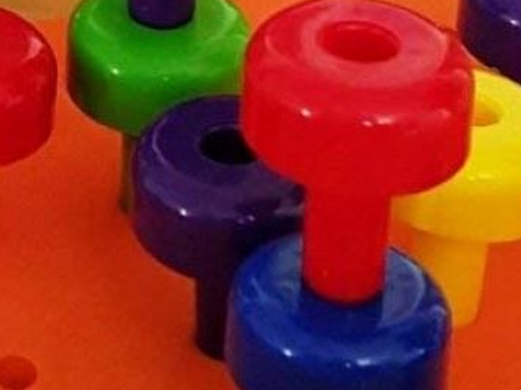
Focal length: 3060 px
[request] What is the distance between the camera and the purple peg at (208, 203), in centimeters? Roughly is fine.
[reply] 50 centimeters
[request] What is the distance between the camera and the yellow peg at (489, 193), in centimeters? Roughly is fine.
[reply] 50 centimeters
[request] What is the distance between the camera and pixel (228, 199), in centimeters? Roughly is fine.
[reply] 50 centimeters
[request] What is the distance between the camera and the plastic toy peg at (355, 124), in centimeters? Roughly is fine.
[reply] 45 centimeters
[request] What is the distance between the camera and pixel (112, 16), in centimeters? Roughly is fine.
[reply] 55 centimeters
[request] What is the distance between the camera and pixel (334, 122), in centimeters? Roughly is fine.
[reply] 45 centimeters
